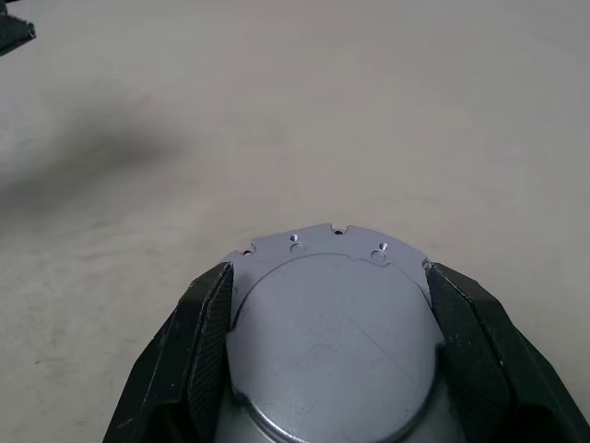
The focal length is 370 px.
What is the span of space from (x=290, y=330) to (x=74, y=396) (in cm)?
7.3

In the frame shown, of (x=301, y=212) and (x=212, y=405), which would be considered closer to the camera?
(x=212, y=405)

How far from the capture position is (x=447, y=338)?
86mm

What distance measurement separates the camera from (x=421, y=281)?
102mm

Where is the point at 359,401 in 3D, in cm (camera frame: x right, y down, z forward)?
(1.5, 3.9, 7.8)

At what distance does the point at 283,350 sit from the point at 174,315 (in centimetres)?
2.8

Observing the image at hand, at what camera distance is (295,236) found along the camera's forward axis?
117 mm

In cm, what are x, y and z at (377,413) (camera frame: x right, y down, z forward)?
(1.9, 4.0, 7.7)

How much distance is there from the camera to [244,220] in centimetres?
15.6

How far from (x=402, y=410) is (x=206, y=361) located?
4.3 cm

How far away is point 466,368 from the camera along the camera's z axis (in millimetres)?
75

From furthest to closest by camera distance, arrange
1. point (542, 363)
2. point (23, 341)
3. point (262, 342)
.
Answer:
point (23, 341) > point (262, 342) > point (542, 363)

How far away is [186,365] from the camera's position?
65 mm

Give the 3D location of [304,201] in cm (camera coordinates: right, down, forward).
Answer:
(0.7, -0.9, 16.2)

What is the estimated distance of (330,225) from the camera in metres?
0.118

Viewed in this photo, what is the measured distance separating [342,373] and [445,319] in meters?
0.029

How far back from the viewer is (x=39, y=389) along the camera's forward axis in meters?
0.112

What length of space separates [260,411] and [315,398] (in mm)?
12

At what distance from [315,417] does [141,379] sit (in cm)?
3.6

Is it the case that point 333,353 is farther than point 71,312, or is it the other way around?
point 71,312

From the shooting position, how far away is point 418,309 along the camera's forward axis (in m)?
0.094

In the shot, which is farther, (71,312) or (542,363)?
(71,312)

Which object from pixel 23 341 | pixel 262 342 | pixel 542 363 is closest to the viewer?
pixel 542 363
